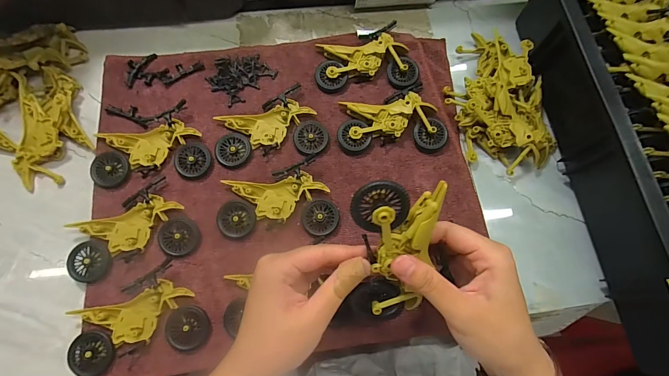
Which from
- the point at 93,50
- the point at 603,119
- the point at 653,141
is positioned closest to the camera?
the point at 603,119

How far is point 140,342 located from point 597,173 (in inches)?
17.96

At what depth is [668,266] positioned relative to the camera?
256 mm

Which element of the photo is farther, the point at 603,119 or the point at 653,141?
the point at 653,141

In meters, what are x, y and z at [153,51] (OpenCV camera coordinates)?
(-0.211, -0.158, 0.387)

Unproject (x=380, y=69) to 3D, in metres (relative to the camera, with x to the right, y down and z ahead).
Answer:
(0.054, -0.138, 0.388)

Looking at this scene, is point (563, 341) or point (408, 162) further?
point (563, 341)

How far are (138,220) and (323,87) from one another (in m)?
0.238

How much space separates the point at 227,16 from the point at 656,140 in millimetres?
491

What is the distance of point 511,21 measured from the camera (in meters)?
0.423

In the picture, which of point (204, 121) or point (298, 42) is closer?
point (204, 121)

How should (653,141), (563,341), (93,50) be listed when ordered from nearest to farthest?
(653,141)
(93,50)
(563,341)

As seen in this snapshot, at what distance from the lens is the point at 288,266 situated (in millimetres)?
222

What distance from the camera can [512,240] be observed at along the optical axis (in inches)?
13.80

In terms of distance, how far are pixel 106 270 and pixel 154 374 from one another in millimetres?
107

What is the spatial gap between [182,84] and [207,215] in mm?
156

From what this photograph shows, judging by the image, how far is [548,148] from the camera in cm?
36.7

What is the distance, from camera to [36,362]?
0.962ft

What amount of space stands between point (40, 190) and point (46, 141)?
0.051m

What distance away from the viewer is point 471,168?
0.370 metres

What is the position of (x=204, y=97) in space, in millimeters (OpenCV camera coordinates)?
(-146, -101, 374)

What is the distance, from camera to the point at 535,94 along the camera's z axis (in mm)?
370

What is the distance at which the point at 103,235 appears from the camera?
321 millimetres
